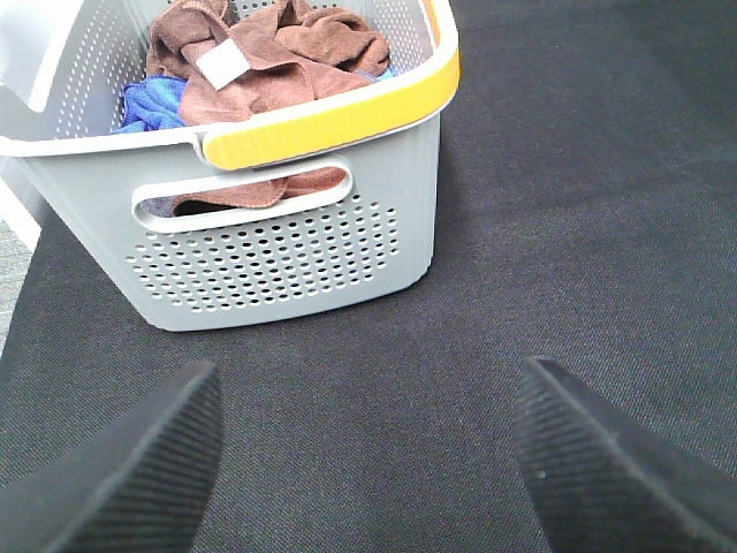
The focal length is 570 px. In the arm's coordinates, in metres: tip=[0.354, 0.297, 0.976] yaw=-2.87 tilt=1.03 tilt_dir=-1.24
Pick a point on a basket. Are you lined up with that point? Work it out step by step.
Basket: at (287, 271)
Spot straight below the gripper: below the picture
Offset right in the picture ≈ -0.068 m
Offset up in the picture ≈ 0.177 m
Picture right, in the arm's axes = (cos(yaw), sin(yaw)) = (cos(-2.87), sin(-2.87)) = (-0.963, -0.268)
Picture up, in the arm's axes = (-sin(yaw), cos(yaw)) = (0.268, -0.963)
Move = offset right × picture right + offset up × picture up = -0.068 × (-0.963, -0.268) + 0.177 × (0.268, -0.963) = (0.113, -0.152) m
Target = tip + move = (0.354, 0.297) + (0.113, -0.152) = (0.467, 0.145) m
Length of the move = √(0.113² + (-0.152)²) = 0.189 m
Lined up (within 0.02 m)? 0.189 ≥ 0.02, so no
